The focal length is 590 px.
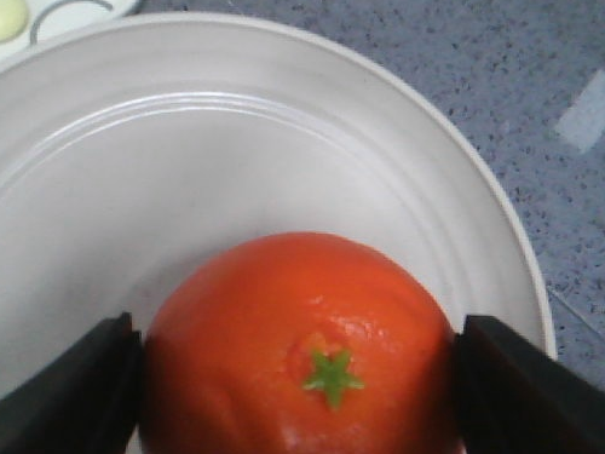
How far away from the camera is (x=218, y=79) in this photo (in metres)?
0.193

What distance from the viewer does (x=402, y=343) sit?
106mm

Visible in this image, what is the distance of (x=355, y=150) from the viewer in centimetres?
20.3

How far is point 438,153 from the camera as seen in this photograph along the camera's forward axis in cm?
19.6

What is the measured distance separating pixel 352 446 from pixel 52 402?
46mm

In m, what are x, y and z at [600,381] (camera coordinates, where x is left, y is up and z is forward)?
(-0.103, -0.053, 0.208)

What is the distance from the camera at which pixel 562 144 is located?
234 millimetres

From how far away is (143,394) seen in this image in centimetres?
11.4

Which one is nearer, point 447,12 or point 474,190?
point 474,190

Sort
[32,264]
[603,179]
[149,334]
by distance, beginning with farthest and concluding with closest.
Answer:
[603,179]
[32,264]
[149,334]

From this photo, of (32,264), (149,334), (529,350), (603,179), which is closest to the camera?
(529,350)

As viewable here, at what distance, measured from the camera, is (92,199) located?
0.616 ft

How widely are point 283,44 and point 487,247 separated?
9.3 cm

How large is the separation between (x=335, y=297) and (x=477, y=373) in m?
0.028

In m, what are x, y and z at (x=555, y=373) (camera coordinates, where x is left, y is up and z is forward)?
(-0.037, -0.021, 0.088)

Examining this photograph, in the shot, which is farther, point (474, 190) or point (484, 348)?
point (474, 190)

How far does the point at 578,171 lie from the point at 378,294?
0.515 ft

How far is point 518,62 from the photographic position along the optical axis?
0.241m

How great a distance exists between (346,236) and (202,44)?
7.8 cm

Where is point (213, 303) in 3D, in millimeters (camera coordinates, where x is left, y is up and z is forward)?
(16, -14, 110)

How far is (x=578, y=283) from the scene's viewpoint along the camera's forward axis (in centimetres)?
21.7

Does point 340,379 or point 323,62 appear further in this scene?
point 323,62
